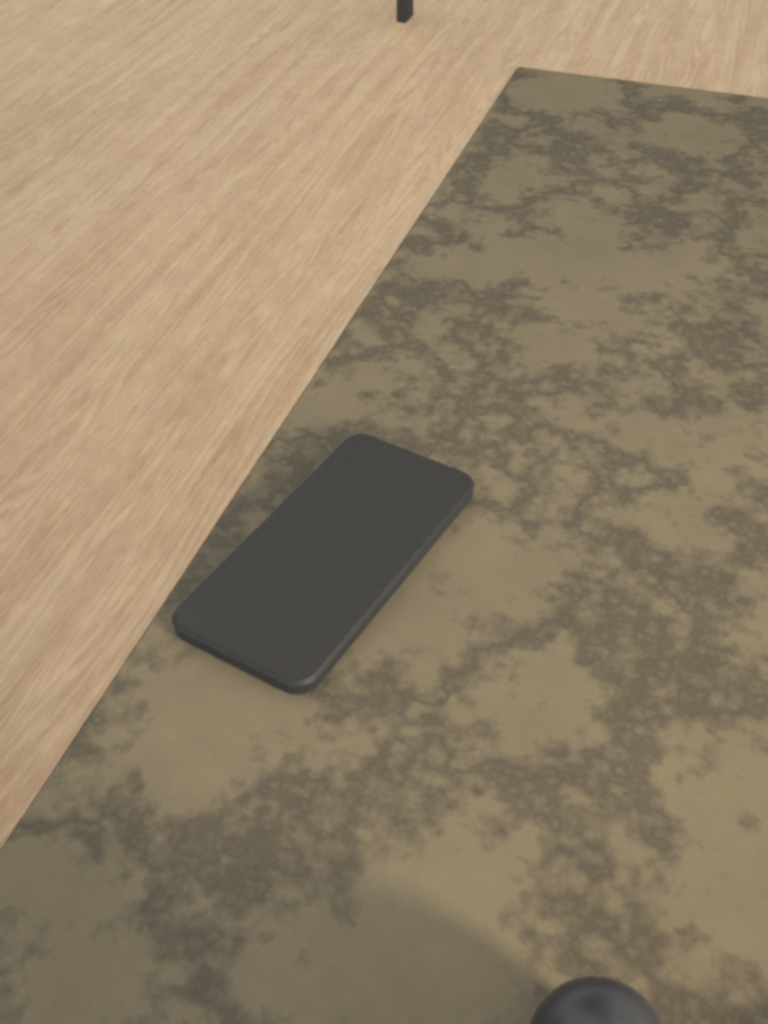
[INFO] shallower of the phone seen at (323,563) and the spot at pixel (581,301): The phone seen at (323,563).
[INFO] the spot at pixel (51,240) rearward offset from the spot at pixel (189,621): 2012 mm.
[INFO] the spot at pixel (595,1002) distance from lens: 300 mm.
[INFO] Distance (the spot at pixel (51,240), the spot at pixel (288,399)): 805 mm.
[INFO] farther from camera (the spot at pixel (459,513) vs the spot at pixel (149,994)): The spot at pixel (459,513).
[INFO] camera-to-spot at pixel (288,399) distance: 2027 mm.
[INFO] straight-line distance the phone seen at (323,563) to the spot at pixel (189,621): 61 mm.
